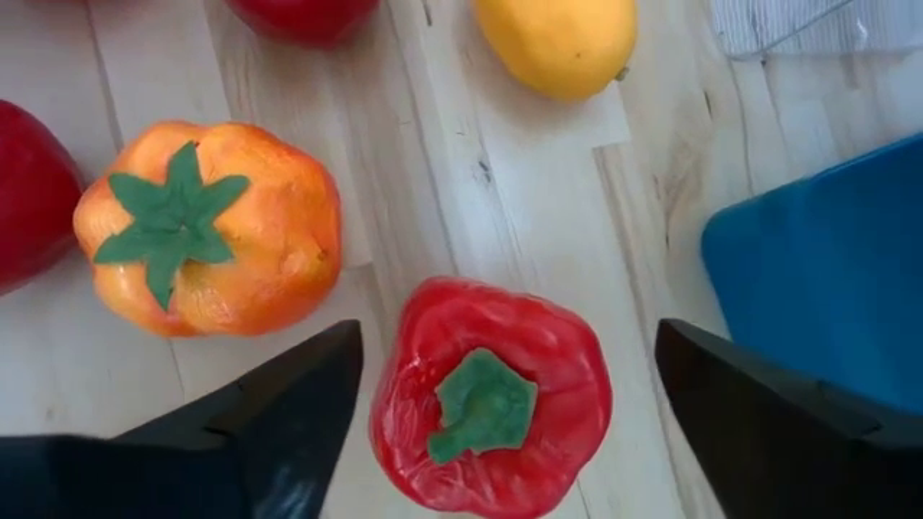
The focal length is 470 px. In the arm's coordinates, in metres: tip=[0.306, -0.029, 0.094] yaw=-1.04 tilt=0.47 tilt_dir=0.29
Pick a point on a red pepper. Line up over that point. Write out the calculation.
Red pepper: at (491, 411)
Where the gripper would land: (494, 336)
Gap right in the picture ≈ -0.001 m
Gap up in the picture ≈ -0.020 m
Picture right, in the arm's axes = (cos(yaw), sin(yaw)) = (cos(-1.04), sin(-1.04)) = (0.506, -0.862)
Picture up, in the arm's axes = (-sin(yaw), cos(yaw)) = (0.862, 0.506)
Move = gap right × picture right + gap up × picture up = -0.001 × (0.506, -0.862) + (-0.020) × (0.862, 0.506) = (-0.018, -0.009) m
Goal = tip + move = (0.306, -0.029) + (-0.018, -0.009) = (0.288, -0.038) m
Distance to move = √((-0.018)² + (-0.009)²) = 0.02012 m
Lined up before moving (within 0.02 m)? 0.02012 ≥ 0.02, so no
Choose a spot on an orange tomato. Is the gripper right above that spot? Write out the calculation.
Orange tomato: at (209, 224)
Where the gripper would land: (494, 336)
Gap right in the picture ≈ -0.082 m
Gap up in the picture ≈ 0.032 m
Picture right, in the arm's axes = (cos(yaw), sin(yaw)) = (cos(-1.04), sin(-1.04)) = (0.506, -0.862)
Picture up, in the arm's axes = (-sin(yaw), cos(yaw)) = (0.862, 0.506)
Move = gap right × picture right + gap up × picture up = -0.082 × (0.506, -0.862) + 0.032 × (0.862, 0.506) = (-0.014, 0.087) m
Goal = tip + move = (0.306, -0.029) + (-0.014, 0.087) = (0.292, 0.058) m
Distance to move = √((-0.014)² + 0.087²) = 0.088 m
Lined up (within 0.02 m)? 0.088 ≥ 0.02, so no
